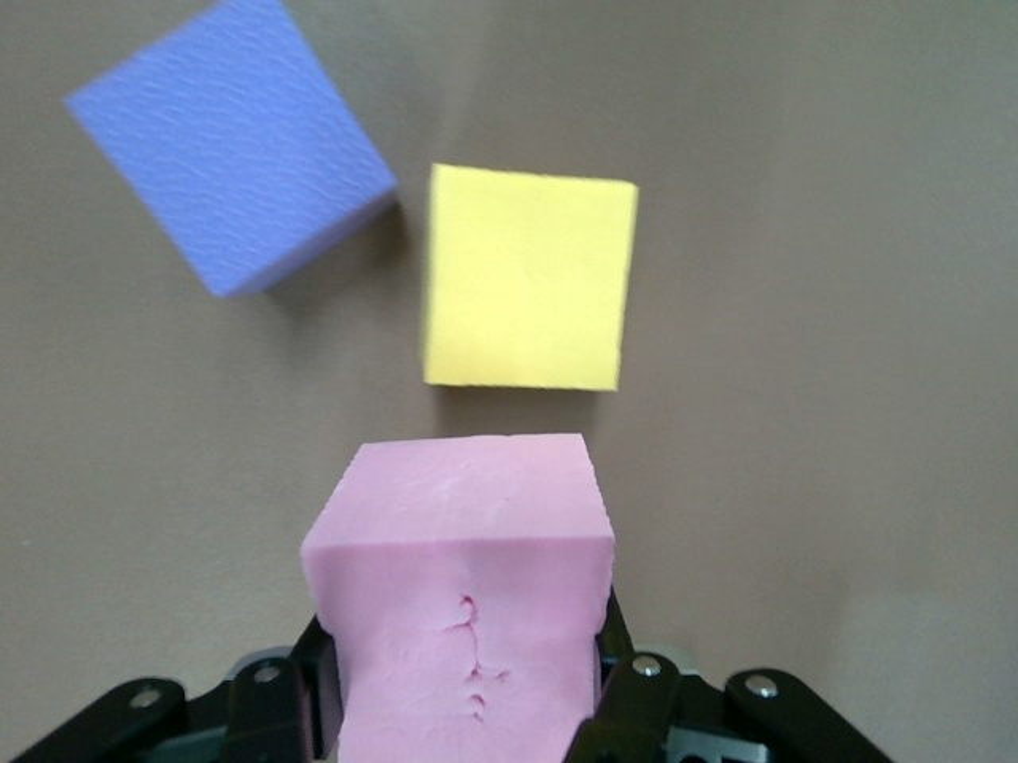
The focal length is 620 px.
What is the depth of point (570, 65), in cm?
22.8
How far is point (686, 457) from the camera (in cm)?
26.5
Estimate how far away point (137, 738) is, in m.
0.096
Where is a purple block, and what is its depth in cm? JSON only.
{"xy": [225, 123], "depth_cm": 16.2}
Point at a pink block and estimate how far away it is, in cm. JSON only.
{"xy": [457, 555], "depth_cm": 11.6}
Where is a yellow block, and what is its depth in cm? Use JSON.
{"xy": [532, 250], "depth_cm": 17.6}
